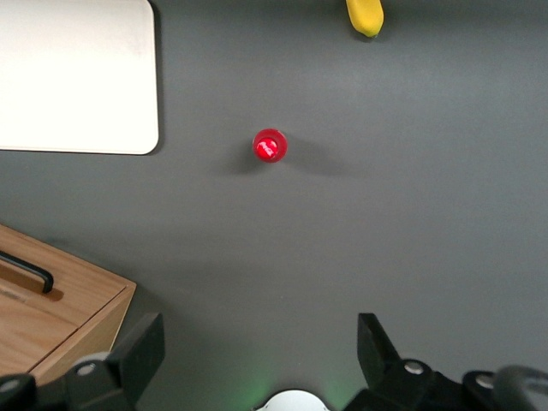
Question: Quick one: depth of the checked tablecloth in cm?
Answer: I don't see any checked tablecloth in this image.

Question: Quick one: depth of the red cap in cm?
Answer: About 46.8 cm.

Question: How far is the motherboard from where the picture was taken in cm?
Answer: I can't spot any motherboard.

